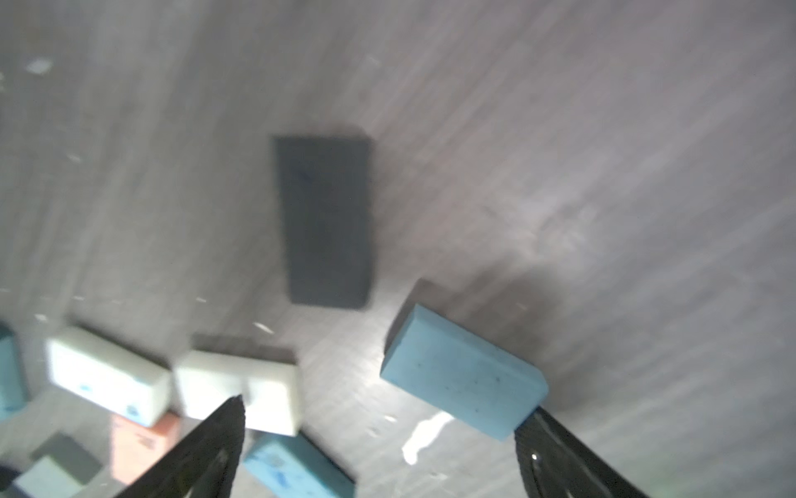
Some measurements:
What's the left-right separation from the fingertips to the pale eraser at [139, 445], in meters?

0.110 m to the left

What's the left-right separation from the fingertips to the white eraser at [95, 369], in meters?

0.118 m to the left

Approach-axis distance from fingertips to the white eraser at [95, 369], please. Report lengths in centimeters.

1.7 cm

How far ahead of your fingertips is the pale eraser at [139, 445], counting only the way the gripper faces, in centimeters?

1.1 cm

